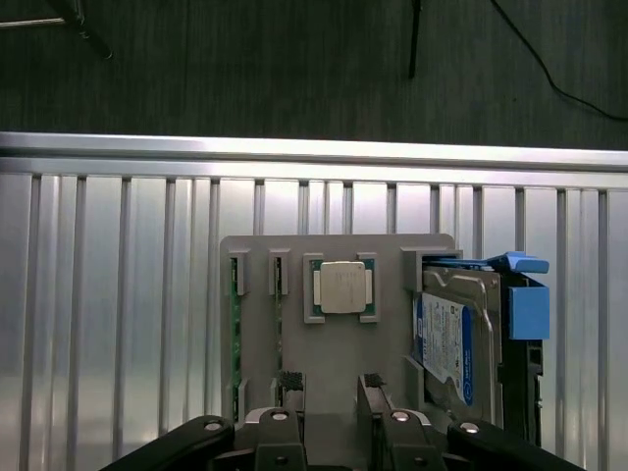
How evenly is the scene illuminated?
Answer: The illumination is uneven, with bright reflections on the metallic surface and a considerably darker area at the top of the image.
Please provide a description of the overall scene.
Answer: A grey fixture holding computer components, including a processor, narrow green circuit boards and a hard drive, rests on a ridged metallic surface. A black two-fingered gripper extends into view from the bottom edge. Beyond the metallic surface lies a dark area with a thin black cable.
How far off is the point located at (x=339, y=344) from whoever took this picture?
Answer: 33.6 centimeters
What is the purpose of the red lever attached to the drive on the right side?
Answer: The lever on the drive is blue rather than red, and its purpose cannot be confirmed from the photograph alone.
